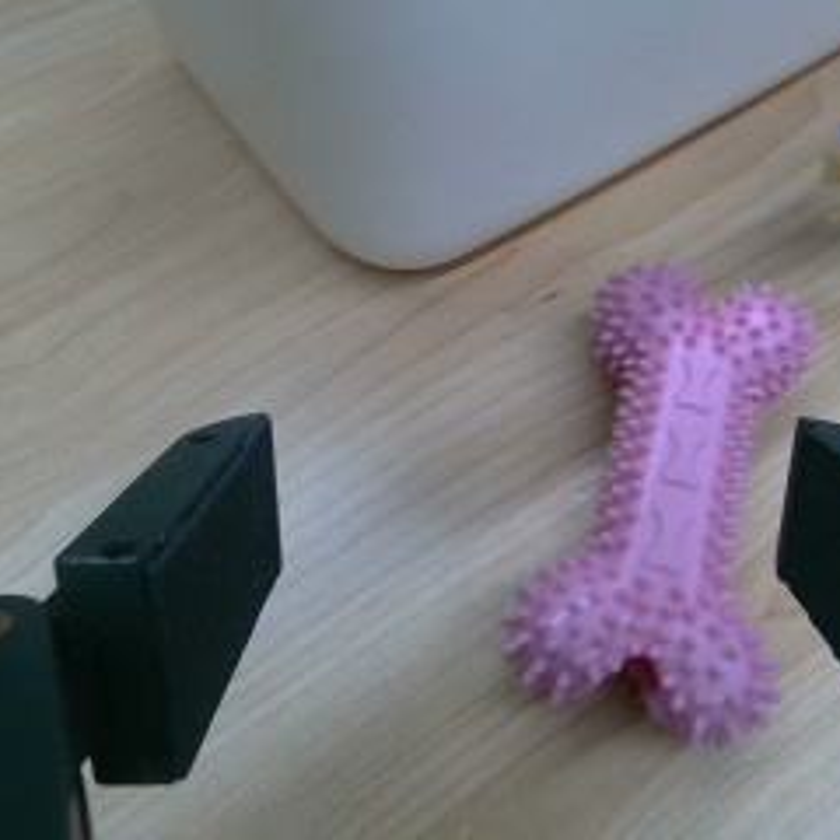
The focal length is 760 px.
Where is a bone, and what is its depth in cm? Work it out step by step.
Pixel: (677, 495)
Endpoints: (634, 684), (743, 289)
Apparent size = sqrt((743 - 634)^2 + (684 - 289)^2) = 410 px
Actual size ≈ 10.1 cm
Distance from the camera = focal length * actual size / apparent size = 760 * 10.1 / 410 = 18.7 cm
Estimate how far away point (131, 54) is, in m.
0.284
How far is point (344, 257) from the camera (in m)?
0.239
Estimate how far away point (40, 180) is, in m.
0.255
